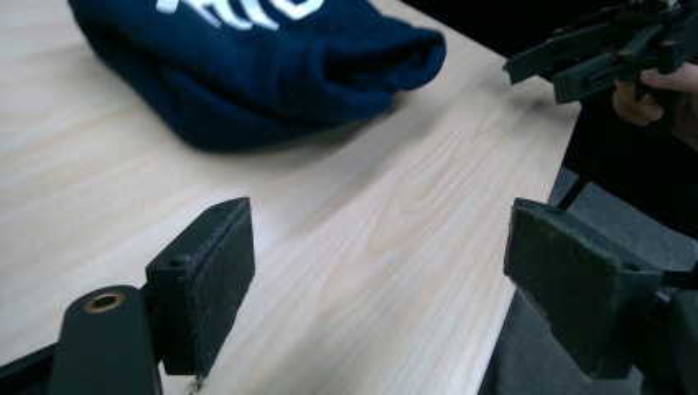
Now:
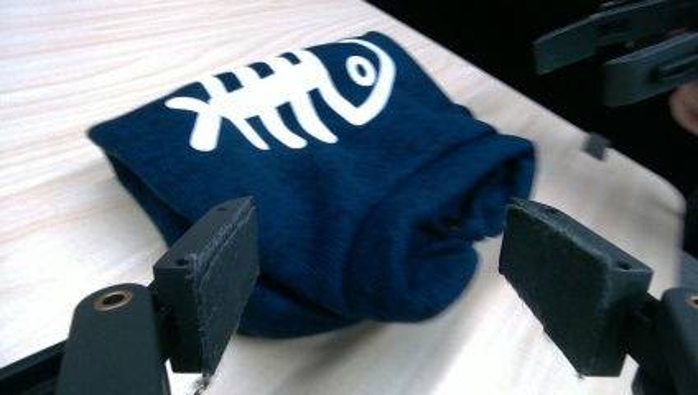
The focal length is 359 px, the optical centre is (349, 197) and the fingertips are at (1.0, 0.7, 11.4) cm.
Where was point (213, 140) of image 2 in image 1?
[175, 5]
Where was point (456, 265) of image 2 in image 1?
[371, 100]
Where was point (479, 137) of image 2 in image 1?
[396, 27]
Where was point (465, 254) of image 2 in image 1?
[378, 94]
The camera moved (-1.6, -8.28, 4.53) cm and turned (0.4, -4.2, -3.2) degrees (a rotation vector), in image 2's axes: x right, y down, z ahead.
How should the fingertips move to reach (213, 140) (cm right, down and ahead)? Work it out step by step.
Same point in image 1: (175, 5)
Lens distortion: small
Corrected for the turn = (175, 5) rotated by (-0.4, 4.2, 3.2) degrees = (217, 6)
Disparity in y = 6 - 140 = -134 px
Pixels from centre = 6 - 197 = -191 px
Depth = (focal length · move down - pixels from centre · move ahead) / disparity = (359 · (-8.28) - (-191) · 4.53) / (-134) = (-2972.52 - (-865.23)) / (-134) = -2107.29 / (-134) = 15.7 cm
Right of the camera = (x - centre x) · depth / focal length = (213 - 349) · 15.7 / 359 = -5.9 cm
Down from the camera = (y - centre y) · depth / focal length = (140 - 197) · 15.7 / 359 = -2.5 cm
Offset = (right, down, depth) - fingertips = (-5.9, -2.5, 15.7) - (1.0, 0.7, 11.4) = (-6.9, -3.2, 4.3) cm
Between the fingers? no
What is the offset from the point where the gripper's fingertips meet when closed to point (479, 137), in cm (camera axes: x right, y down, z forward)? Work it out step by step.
Same point in image 1: (396, 27)
Lens distortion: small
Corrected for the turn = (396, 27) rotated by (-0.4, 4.2, 3.2) degrees = (432, 31)
Disparity in y = 31 - 137 = -106 px
Pixels from centre = 31 - 197 = -166 px
Depth = (focal length · move down - pixels from centre · move ahead) / disparity = (359 · (-8.28) - (-166) · 4.53) / (-106) = (-2972.52 - (-751.98)) / (-106) = -2220.54 / (-106) = 20.9 cm
Right of the camera = (x - centre x) · depth / focal length = (479 - 349) · 20.9 / 359 = 7.6 cm
Down from the camera = (y - centre y) · depth / focal length = (137 - 197) · 20.9 / 359 = -3.5 cm
Offset = (right, down, depth) - fingertips = (7.6, -3.5, 20.9) - (1.0, 0.7, 11.4) = (6.6, -4.2, 9.5) cm
Between the fingers? no
